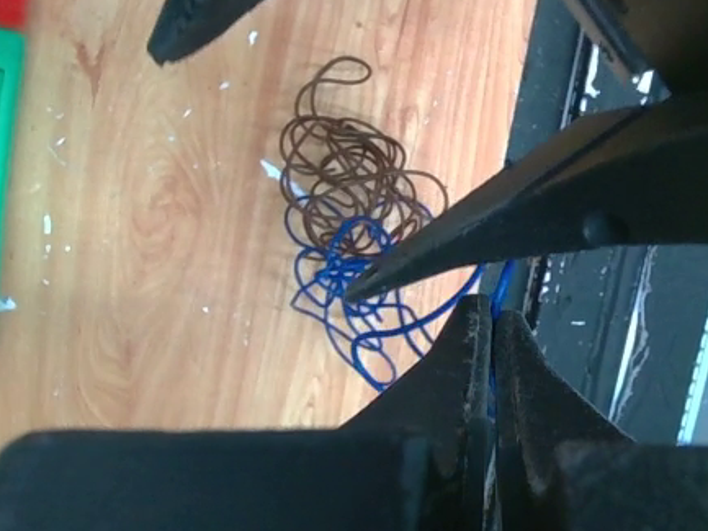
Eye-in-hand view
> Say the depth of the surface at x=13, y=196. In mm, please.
roughly 345 mm
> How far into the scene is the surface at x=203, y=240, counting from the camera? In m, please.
roughly 0.362 m
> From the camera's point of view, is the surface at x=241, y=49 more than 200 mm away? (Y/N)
Y
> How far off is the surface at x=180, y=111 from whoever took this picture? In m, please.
roughly 0.346 m
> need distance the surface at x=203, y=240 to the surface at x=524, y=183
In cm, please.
roughly 25.2 cm
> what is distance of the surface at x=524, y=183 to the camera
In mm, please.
roughly 132 mm
